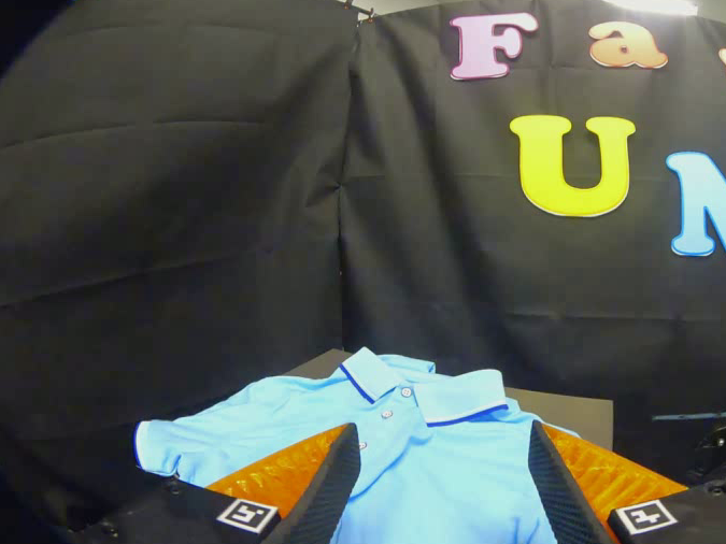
- Estimate, in the real 3D scene, the distance from the spot at pixel (x=396, y=45) to the spot at pixel (x=592, y=308).
- 1.072 metres.
- I need to know which is nearer the camera, the spot at pixel (x=394, y=392) or the spot at pixel (x=706, y=244).
- The spot at pixel (x=394, y=392).
- Can you see whether the spot at pixel (x=396, y=45) or the spot at pixel (x=705, y=130) is farther from the camera?
- The spot at pixel (x=396, y=45).
- How far away does the spot at pixel (x=201, y=367) sit from the point where this was shot?
- 0.746 metres.
- How far does the spot at pixel (x=592, y=308) lie from the point of view of this shot?
- 0.719 metres.
- Estimate the camera's range to the spot at pixel (x=526, y=275).
- 0.814 metres.
